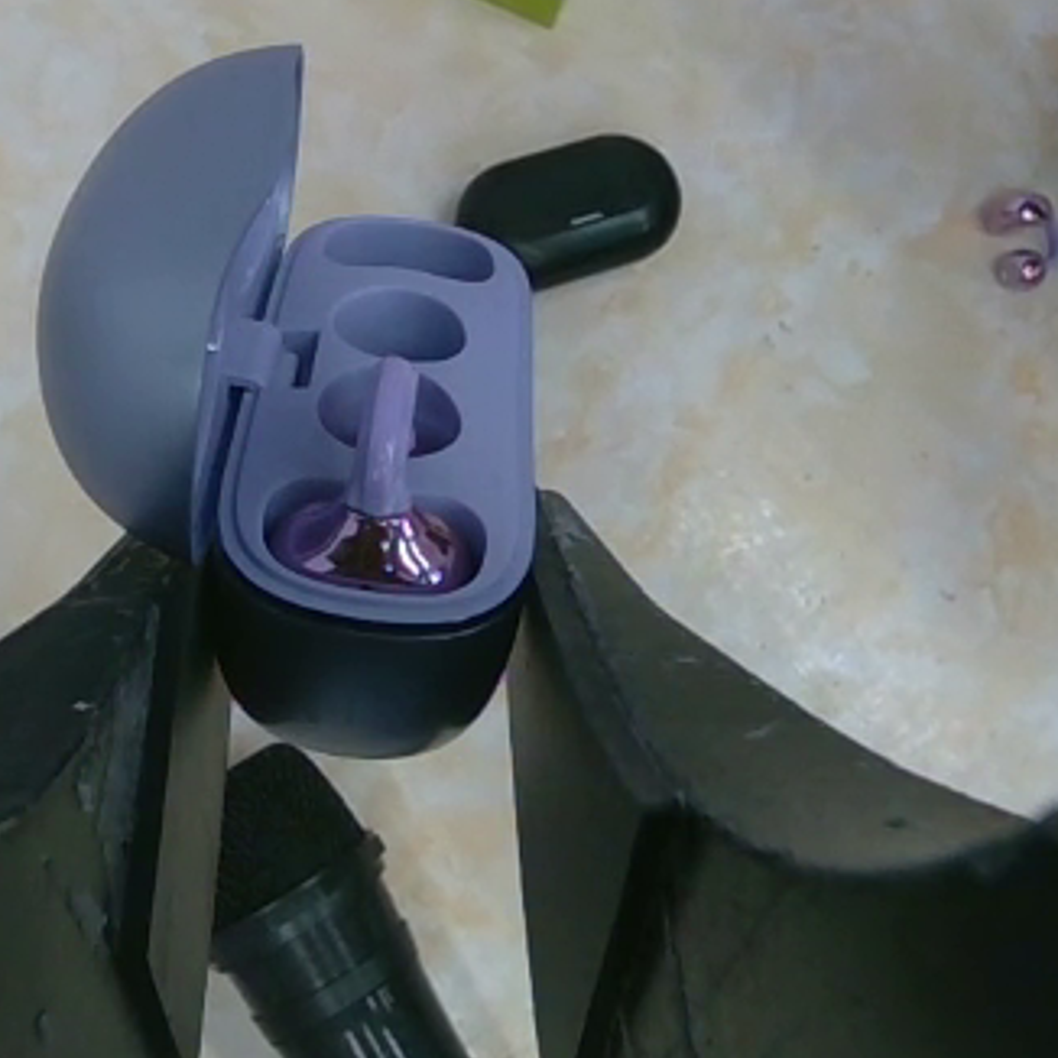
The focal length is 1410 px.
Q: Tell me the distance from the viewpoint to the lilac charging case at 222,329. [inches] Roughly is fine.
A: 5 inches
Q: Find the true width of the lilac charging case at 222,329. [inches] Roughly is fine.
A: 2 inches
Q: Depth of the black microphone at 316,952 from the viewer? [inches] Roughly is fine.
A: 12 inches
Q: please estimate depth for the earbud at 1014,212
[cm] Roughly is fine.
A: 43 centimeters
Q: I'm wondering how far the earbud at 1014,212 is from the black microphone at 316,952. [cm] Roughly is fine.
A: 30 centimeters
